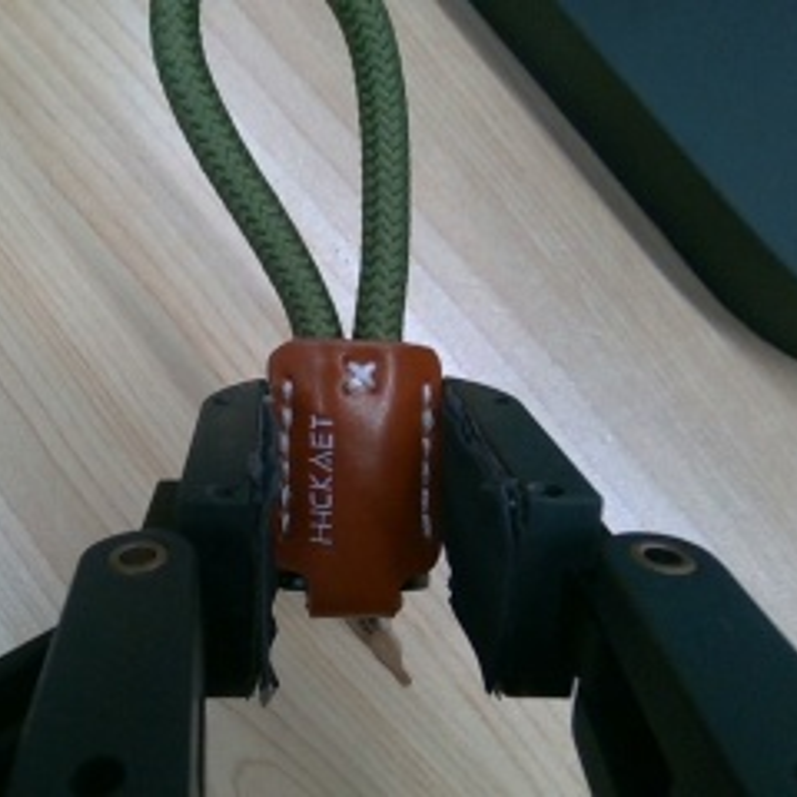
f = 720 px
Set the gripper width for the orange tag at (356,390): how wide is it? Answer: I'd say 19 millimetres.
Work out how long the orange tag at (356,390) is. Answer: About 31 millimetres, I think.
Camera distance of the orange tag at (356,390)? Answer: 82 millimetres from the camera.
